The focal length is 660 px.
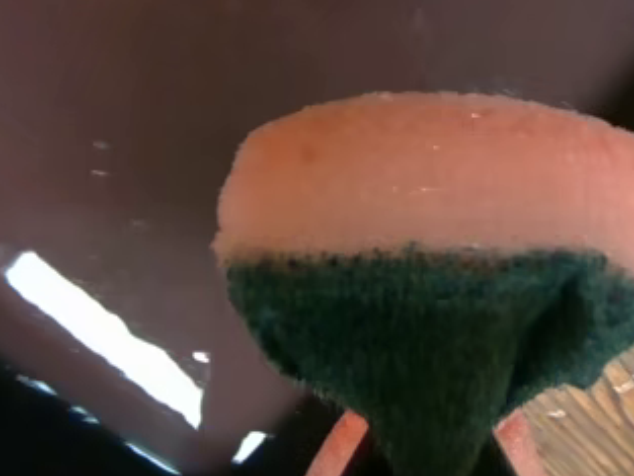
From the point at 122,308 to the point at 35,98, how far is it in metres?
0.07

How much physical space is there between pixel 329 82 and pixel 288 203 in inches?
5.75

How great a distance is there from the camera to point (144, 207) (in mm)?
230

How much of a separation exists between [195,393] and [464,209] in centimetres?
20.4

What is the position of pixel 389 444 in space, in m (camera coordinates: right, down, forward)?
(0.008, 0.022, 0.071)

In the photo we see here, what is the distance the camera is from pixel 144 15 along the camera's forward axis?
0.21 m

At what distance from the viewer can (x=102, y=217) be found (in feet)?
0.76

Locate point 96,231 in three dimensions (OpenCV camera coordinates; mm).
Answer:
(-72, -2, 234)

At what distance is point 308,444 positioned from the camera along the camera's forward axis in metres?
0.24

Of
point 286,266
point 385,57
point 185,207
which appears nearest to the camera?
point 286,266

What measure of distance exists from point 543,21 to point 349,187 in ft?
0.51

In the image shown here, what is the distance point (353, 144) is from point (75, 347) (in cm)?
20.2

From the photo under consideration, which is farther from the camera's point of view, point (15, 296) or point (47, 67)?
point (15, 296)

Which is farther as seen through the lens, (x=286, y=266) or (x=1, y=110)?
(x=1, y=110)

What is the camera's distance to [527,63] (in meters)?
0.20

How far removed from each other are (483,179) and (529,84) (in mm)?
150

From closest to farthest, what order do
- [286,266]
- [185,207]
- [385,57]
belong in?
[286,266] → [385,57] → [185,207]

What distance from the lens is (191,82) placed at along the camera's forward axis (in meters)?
0.21

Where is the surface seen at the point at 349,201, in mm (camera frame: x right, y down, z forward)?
(4, -4, 70)

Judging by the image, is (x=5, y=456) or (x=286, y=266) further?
(x=5, y=456)

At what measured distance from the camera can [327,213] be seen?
0.07 m

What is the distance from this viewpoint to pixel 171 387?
0.25m

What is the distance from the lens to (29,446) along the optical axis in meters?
0.24
